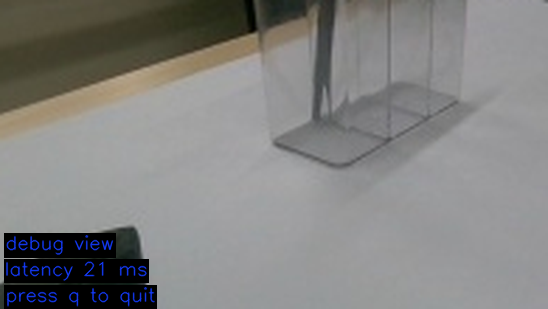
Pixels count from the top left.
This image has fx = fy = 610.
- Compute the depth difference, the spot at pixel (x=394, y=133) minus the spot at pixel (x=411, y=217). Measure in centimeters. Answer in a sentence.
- Measured from the camera, the spot at pixel (x=394, y=133) sits behind the spot at pixel (x=411, y=217) by 7.4 cm.
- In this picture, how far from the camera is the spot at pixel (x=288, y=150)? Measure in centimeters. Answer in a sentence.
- The depth of the spot at pixel (x=288, y=150) is 36.5 cm.
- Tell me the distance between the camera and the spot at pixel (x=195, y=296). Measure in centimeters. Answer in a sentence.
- From the viewpoint of this photo, the spot at pixel (x=195, y=296) is 25.4 cm away.
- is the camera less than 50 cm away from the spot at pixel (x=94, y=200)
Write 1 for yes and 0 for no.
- 1
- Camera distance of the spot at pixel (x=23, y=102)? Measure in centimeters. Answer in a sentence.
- The estimated depth of the spot at pixel (x=23, y=102) from the camera is 159.2 cm.
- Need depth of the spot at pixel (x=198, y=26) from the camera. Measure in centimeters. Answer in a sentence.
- The range from the camera to the spot at pixel (x=198, y=26) is 188.1 cm.
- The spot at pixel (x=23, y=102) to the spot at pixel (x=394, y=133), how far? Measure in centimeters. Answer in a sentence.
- The vector from the spot at pixel (x=23, y=102) to the spot at pixel (x=394, y=133) has a length of 139.7 cm.
